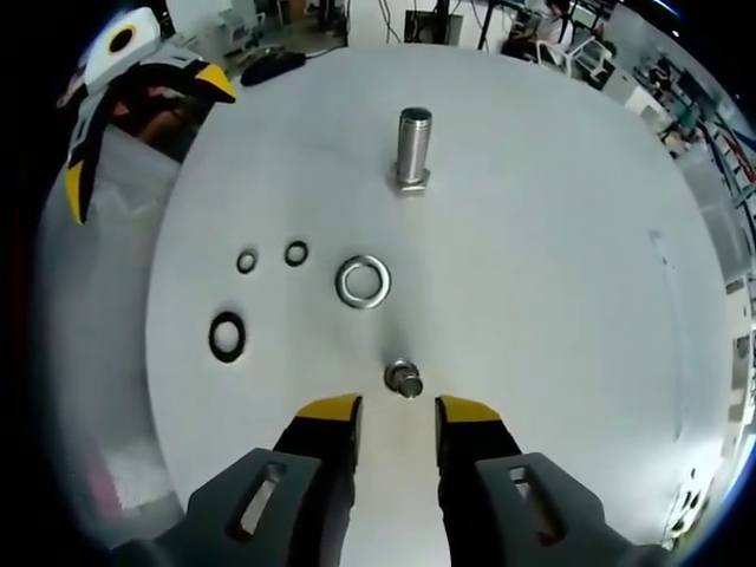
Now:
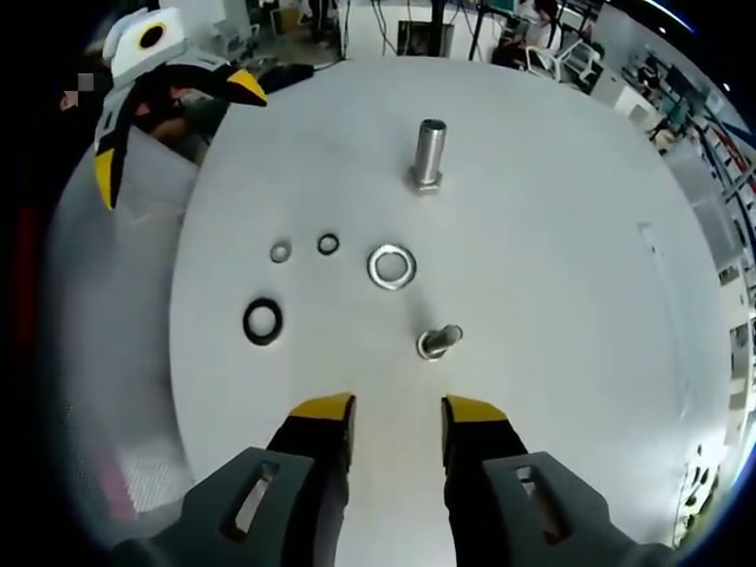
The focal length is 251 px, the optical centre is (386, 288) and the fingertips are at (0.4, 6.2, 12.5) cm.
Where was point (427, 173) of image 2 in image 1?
[411, 170]
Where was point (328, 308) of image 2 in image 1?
[293, 327]
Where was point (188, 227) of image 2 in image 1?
[164, 232]
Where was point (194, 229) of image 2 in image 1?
[169, 235]
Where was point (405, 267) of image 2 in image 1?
[379, 282]
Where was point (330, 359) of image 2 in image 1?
[293, 382]
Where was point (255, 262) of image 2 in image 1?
[223, 272]
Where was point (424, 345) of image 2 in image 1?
[391, 374]
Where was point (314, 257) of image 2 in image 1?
[281, 268]
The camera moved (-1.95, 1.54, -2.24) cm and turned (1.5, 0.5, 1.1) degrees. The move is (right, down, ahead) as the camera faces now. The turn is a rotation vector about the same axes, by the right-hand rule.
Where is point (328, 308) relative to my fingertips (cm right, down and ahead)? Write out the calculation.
Match in image 1: (293, 327)
Lens distortion: too large to triangulate
Depth by eye ~ 17.1 cm
Right of the camera = (x - centre x) * depth / focal length = (328 - 386) * 17.1 / 251 = -4.0 cm
Down from the camera = (y - centre y) * depth / focal length = (308 - 288) * 17.1 / 251 = 1.4 cm
From the fingertips = (right, down, depth) - fingertips = (-4.0, 1.4, 17.1) - (0.4, 6.2, 12.5) = (-4.4, -4.8, 4.6) cm
Would the fingertips close on that exact spot? no
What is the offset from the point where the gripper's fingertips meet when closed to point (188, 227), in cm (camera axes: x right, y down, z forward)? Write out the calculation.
Match in image 1: (164, 232)
Lens distortion: too large to triangulate
Depth by eye ~ 19.9 cm
Right of the camera ~ -21.1 cm
Down from the camera ~ -6.5 cm
From the fingertips = (right, down, depth) - fingertips = (-21.1, -6.5, 19.9) - (0.4, 6.2, 12.5) = (-21.5, -12.7, 7.4) cm
Would the fingertips close on that exact spot? no
